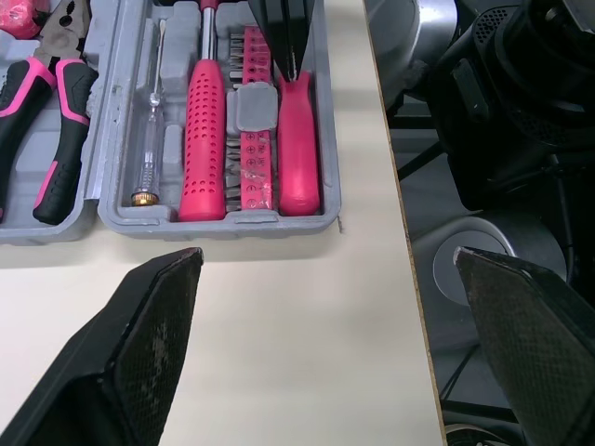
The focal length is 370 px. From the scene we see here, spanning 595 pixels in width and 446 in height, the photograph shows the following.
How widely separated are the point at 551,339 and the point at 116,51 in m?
0.243

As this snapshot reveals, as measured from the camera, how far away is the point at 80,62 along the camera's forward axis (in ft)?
0.680

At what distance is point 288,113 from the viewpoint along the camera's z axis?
19.8cm

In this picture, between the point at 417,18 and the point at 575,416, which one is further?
the point at 417,18

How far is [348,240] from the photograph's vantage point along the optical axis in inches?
7.88

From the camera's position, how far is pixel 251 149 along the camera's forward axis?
19.4cm

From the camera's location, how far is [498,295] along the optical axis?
0.082m

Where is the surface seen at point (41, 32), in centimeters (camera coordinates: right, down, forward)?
(-15.5, -11.4, 21.8)

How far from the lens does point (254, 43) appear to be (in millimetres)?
219

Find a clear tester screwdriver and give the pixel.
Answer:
[148, 140]

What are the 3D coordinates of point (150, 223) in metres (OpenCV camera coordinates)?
(-0.070, 0.000, 0.170)

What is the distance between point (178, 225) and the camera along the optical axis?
0.563 feet

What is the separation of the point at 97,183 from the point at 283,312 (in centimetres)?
11.2

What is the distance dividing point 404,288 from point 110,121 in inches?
7.05

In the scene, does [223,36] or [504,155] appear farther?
[504,155]

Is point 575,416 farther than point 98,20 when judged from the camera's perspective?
No

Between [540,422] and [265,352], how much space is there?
127 mm

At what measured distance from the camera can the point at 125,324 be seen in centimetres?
6.1
